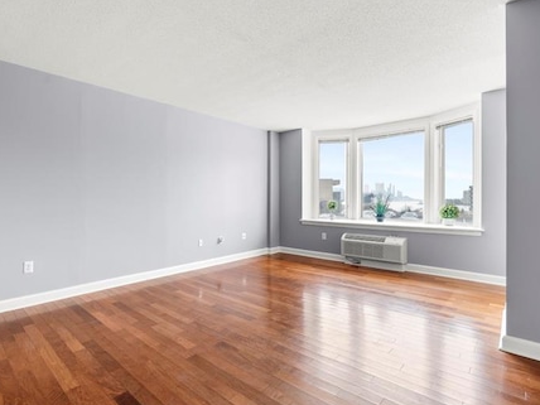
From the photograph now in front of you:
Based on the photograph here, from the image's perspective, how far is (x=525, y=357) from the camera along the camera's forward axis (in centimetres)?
226

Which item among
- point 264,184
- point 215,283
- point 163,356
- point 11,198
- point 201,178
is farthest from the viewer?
point 264,184

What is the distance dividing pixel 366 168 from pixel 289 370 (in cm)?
460

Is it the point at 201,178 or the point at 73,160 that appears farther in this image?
the point at 201,178

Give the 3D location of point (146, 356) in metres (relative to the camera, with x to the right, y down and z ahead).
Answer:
(-0.90, 1.10, 2.15)

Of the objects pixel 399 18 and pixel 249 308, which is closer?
pixel 399 18

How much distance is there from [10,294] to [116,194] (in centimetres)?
149

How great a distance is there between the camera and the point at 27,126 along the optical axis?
302cm

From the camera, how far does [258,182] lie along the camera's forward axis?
19.8ft

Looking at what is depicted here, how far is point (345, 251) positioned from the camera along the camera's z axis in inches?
209

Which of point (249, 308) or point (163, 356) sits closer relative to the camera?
point (163, 356)

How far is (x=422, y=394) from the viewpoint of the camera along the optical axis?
1.84 meters

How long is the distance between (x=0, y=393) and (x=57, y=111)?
2779 millimetres

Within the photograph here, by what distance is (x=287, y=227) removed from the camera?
248 inches

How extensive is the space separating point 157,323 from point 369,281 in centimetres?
277

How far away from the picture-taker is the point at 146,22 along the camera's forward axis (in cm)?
225

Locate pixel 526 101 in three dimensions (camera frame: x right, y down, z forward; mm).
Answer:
(1727, -692, 2195)

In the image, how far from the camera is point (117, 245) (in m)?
3.80

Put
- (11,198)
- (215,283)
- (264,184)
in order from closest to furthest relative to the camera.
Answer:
(11,198), (215,283), (264,184)

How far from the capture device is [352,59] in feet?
9.86

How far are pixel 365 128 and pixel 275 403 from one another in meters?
5.16

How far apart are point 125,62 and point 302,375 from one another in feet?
10.4

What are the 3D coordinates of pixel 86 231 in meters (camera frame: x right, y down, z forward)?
(-2.22, 0.34, 3.49)
